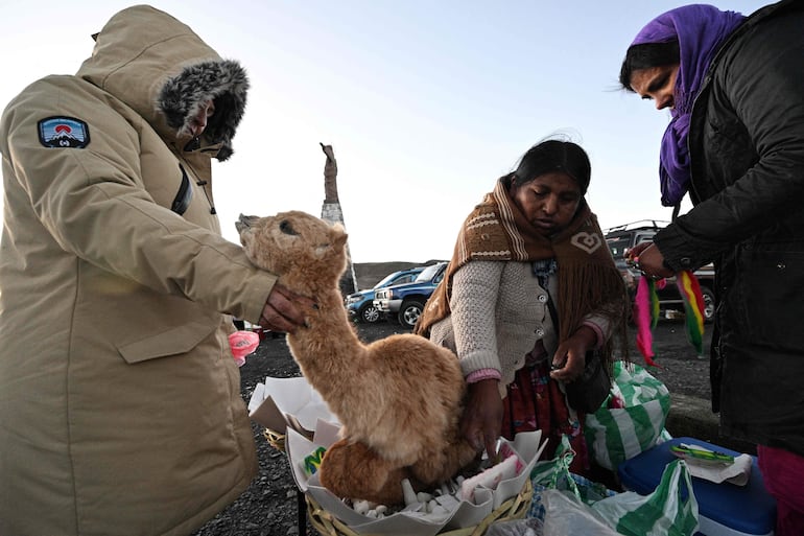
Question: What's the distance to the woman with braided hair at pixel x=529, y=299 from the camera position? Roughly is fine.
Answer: 124cm

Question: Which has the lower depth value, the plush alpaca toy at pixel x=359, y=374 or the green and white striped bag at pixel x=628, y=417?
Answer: The plush alpaca toy

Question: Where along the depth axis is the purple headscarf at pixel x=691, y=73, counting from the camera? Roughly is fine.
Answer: 106cm

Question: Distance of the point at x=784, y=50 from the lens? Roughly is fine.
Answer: 85cm

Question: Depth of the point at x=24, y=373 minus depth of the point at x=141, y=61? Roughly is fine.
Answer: -15cm

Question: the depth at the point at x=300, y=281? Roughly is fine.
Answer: 98cm

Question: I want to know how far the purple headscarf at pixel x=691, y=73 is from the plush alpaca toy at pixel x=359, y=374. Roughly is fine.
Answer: 99cm

